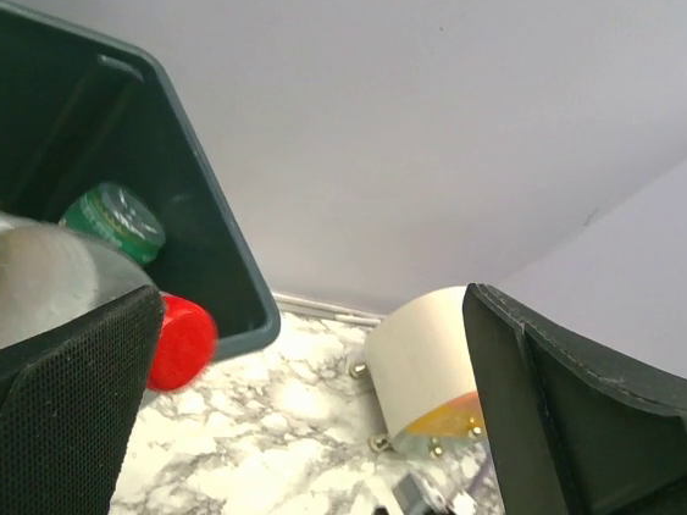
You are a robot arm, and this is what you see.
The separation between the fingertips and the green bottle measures 0.245 metres.
